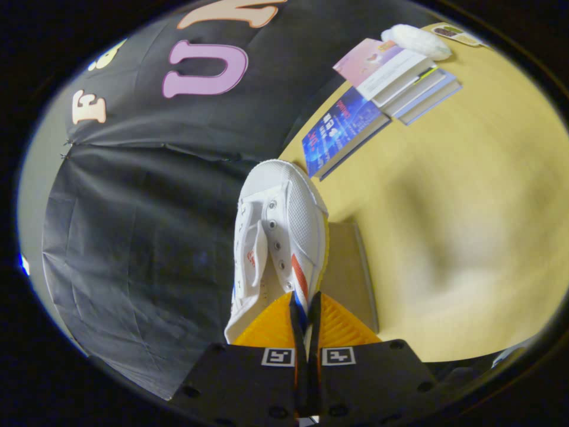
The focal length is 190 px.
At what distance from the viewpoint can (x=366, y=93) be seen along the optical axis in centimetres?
24.8

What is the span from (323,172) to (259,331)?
0.456 metres

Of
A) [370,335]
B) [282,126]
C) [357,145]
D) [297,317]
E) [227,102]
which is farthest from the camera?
[282,126]

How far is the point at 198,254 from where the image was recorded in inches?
28.47

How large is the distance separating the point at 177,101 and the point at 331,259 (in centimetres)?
84.4

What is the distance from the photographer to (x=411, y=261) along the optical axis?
10.19 inches

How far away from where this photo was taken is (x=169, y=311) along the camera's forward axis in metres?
0.585

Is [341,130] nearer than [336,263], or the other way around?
[336,263]

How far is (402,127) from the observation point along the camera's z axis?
28.5cm

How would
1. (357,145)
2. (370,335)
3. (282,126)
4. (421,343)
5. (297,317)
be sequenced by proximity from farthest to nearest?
(282,126), (357,145), (421,343), (297,317), (370,335)

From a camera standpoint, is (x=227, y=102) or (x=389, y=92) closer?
(x=389, y=92)

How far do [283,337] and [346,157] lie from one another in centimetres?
44.0

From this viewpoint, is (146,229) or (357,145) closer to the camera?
(357,145)

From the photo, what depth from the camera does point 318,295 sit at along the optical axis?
0.416 ft

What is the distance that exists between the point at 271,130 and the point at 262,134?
1.77 inches

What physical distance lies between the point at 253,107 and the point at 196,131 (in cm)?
28.9

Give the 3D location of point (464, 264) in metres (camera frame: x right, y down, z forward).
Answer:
(0.246, 0.080, 0.172)

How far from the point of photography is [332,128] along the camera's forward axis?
17.04 inches

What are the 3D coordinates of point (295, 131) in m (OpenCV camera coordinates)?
(0.040, -0.421, 0.797)

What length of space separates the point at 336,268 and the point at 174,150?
922 mm

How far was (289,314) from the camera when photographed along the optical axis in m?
0.106

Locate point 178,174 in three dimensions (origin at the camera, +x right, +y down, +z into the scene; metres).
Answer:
(-0.488, -0.208, 0.782)

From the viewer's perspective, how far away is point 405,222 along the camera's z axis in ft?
0.924
